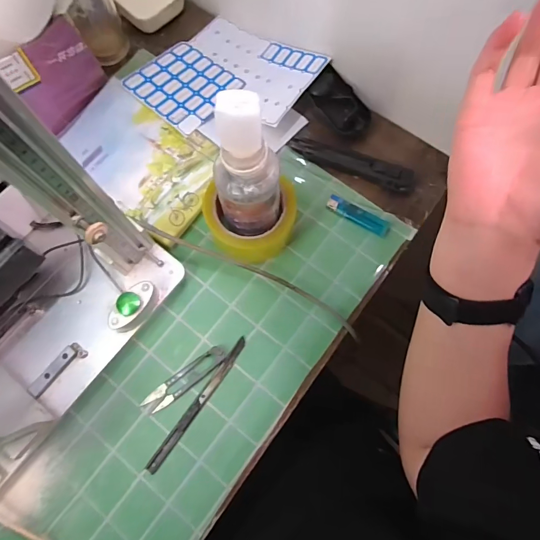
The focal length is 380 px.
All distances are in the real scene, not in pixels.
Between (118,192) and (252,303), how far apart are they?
212 mm

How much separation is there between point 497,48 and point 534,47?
0.088 ft

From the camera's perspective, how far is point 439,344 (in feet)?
1.006

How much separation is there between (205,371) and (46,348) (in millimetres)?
171

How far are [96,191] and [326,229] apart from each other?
0.259 metres

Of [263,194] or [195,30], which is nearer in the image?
[263,194]

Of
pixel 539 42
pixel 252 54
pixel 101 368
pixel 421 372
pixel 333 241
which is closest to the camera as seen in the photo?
pixel 539 42

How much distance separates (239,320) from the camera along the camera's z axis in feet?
1.413

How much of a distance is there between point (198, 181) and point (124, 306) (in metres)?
0.174

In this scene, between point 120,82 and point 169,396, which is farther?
point 120,82

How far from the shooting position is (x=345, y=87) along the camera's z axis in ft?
1.612

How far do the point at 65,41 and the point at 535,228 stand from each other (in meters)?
0.487

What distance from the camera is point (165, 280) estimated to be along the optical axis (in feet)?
1.398

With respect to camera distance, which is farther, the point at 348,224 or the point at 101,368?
the point at 348,224

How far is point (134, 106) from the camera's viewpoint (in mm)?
484

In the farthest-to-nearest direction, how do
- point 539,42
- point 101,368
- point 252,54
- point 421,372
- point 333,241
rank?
point 252,54 > point 333,241 > point 101,368 > point 421,372 > point 539,42

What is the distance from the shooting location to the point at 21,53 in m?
0.390

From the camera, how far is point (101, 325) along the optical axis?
0.413 metres

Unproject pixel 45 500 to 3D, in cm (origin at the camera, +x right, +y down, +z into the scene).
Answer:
(-22.7, 23.3, 38.5)

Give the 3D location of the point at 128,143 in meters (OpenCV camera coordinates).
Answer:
(-0.178, -0.158, 0.479)

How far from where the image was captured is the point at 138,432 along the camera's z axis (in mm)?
400

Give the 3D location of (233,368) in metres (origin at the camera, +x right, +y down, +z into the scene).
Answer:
(-0.040, 0.107, 0.415)

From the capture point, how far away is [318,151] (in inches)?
18.84
